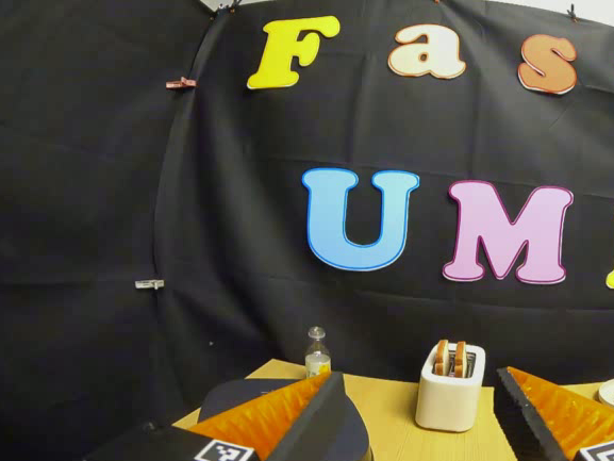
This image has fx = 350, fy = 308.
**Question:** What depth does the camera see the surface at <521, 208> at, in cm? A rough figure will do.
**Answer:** 79 cm

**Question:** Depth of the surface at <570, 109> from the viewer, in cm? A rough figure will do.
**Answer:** 72 cm

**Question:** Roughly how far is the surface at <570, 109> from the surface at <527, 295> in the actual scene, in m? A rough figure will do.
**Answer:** 0.64 m

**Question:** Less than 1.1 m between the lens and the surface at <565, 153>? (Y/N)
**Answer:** Y

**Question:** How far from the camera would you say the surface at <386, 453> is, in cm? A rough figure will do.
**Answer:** 53 cm

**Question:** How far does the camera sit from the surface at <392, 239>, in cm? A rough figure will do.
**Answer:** 95 cm

